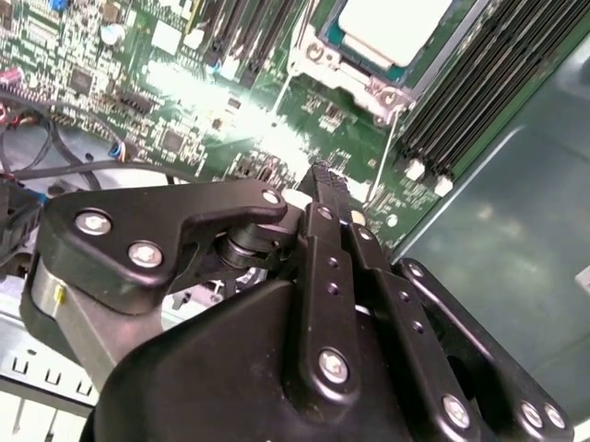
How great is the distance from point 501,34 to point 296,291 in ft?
0.588

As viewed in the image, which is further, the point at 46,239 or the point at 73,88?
the point at 73,88

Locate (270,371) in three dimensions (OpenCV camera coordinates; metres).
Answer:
(-0.004, 0.027, 0.064)

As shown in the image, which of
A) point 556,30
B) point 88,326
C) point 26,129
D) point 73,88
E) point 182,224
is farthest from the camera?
point 26,129

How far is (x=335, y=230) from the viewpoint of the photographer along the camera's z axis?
0.115 metres

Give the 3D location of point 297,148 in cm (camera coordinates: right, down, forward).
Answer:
(0.2, -4.2, 22.1)

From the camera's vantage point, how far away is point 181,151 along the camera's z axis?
22.5cm

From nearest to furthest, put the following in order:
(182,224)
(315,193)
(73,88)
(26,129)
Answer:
(182,224) < (315,193) < (73,88) < (26,129)

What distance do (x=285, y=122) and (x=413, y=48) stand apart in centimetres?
7.8

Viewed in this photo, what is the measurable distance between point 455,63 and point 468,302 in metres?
0.123

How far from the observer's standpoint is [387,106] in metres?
0.199

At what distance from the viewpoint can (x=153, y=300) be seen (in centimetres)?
6.9

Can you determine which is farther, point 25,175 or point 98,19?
point 25,175

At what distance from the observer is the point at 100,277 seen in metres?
0.065

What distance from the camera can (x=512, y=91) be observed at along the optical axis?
195mm

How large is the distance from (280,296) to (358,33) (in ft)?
0.491

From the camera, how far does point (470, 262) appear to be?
186mm

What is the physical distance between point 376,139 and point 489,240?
3.26 inches

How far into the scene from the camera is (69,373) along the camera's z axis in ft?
0.694

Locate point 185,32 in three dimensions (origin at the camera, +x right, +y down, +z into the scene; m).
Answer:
(-0.056, -0.098, 0.190)

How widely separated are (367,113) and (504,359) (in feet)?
0.489

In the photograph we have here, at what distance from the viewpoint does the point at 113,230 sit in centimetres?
7.1

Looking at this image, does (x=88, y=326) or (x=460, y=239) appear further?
(x=460, y=239)
